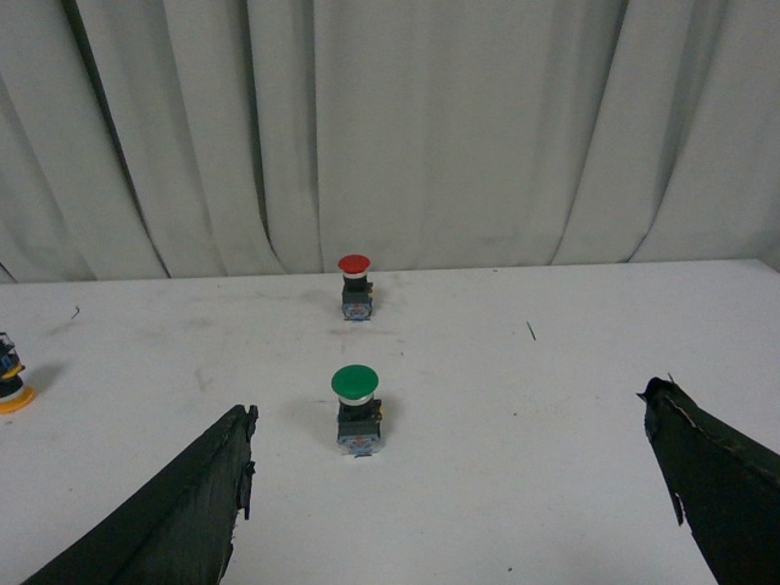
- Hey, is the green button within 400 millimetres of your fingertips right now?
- Yes
